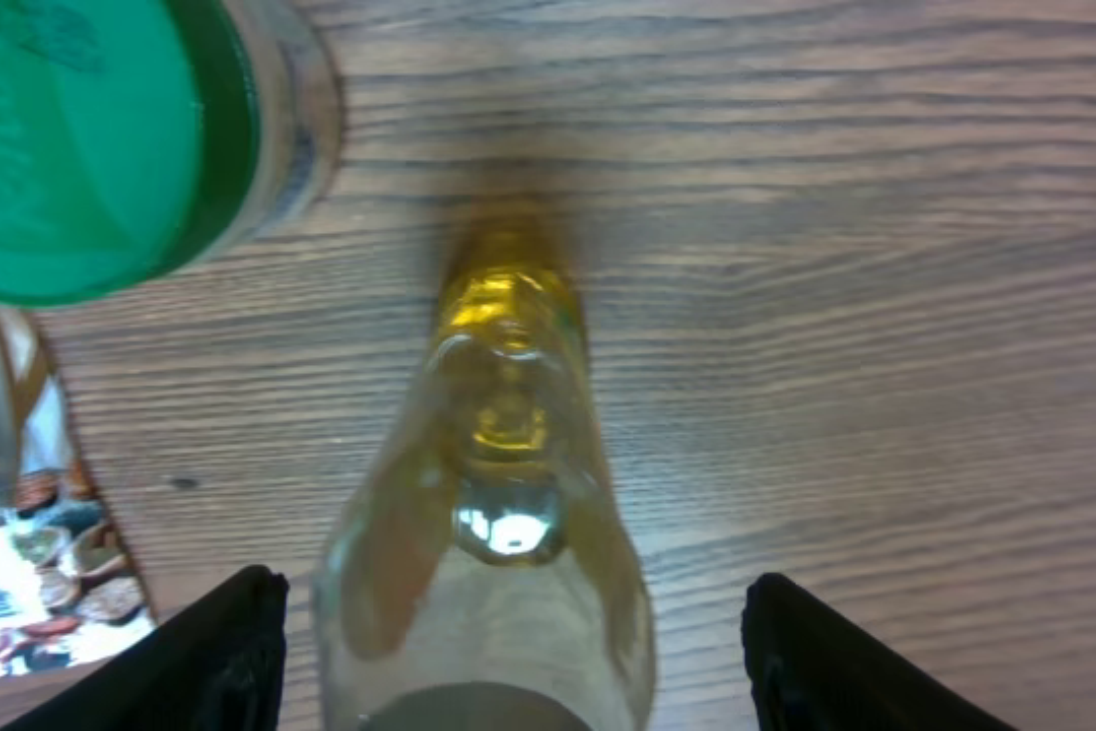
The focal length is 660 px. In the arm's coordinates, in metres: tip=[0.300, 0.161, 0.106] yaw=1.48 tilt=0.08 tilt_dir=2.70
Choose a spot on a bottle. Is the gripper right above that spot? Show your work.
Bottle: at (484, 620)
Going straight down, the gripper lands at: (522, 346)
Error right in the image ≈ -0.006 m
Error up in the image ≈ 0.011 m (measured in the arm's xy plane; from this camera angle, the point appears below the landing spot)
Image right, in the arm's axes = (cos(yaw), sin(yaw)) = (cos(1.48), sin(1.48)) = (0.091, 0.996)
Image up, in the arm's axes = (-sin(yaw), cos(yaw)) = (-0.996, 0.091)
Move = error right × image right + error up × image up = -0.006 × (0.091, 0.996) + 0.011 × (-0.996, 0.091) = (-0.012, -0.005) m
Goal = tip + move = (0.300, 0.161) + (-0.012, -0.005) = (0.288, 0.156) m
Length of the move = √((-0.012)² + (-0.005)²) = 0.013 m
Lined up (within 0.02 m)? 0.013 < 0.02, so yes
